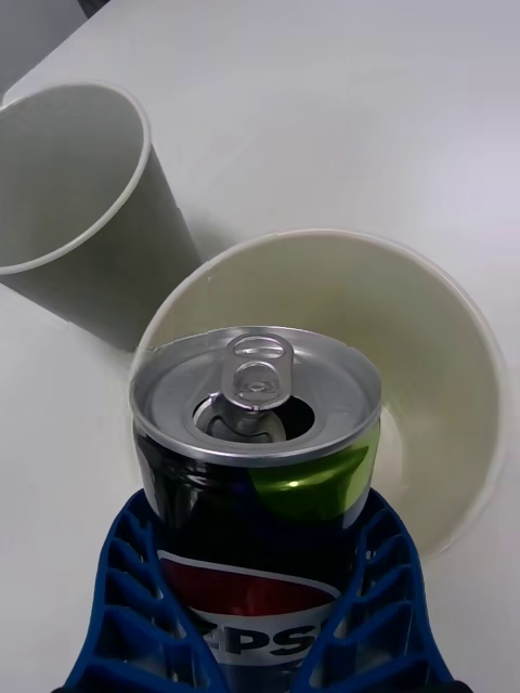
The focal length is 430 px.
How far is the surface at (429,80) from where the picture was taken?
60.4cm.
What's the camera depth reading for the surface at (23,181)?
42.7cm.
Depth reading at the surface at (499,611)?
36.7cm.
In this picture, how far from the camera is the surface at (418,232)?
51.1cm.
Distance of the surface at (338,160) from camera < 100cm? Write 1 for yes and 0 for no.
1
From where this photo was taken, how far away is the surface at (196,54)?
73.5cm.
